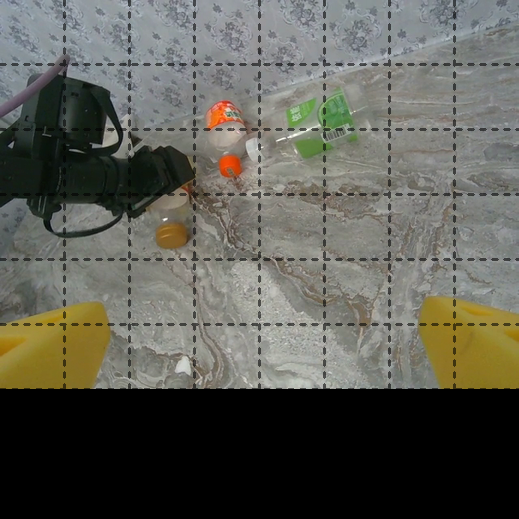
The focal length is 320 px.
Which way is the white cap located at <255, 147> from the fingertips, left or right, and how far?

0.6 centimetres left

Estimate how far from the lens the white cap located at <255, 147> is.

41.0 centimetres

